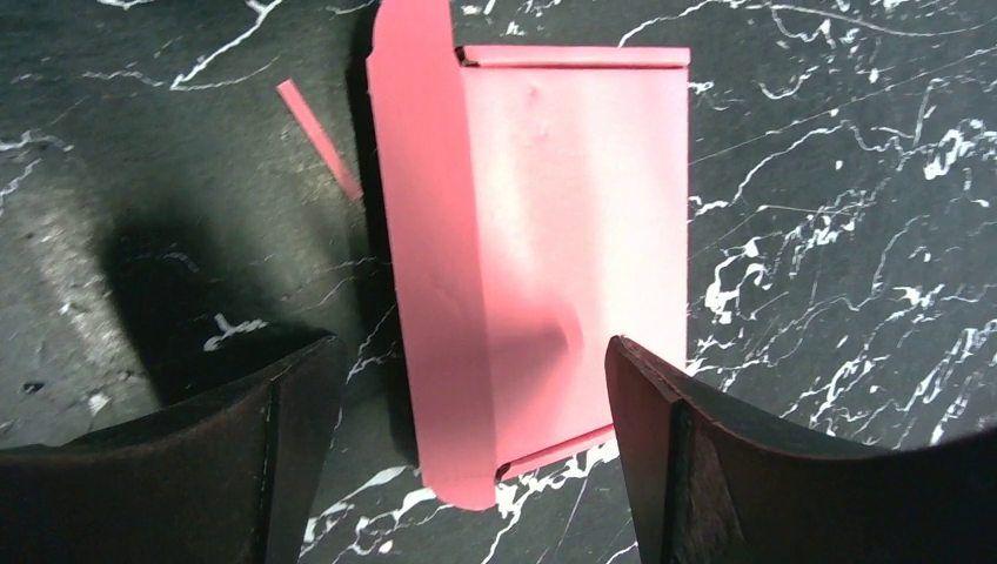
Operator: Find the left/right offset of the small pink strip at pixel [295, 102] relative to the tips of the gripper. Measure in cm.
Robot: Just about 4.6 cm left.
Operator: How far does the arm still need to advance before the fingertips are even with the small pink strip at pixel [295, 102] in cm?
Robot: 4.2 cm along the approach axis.
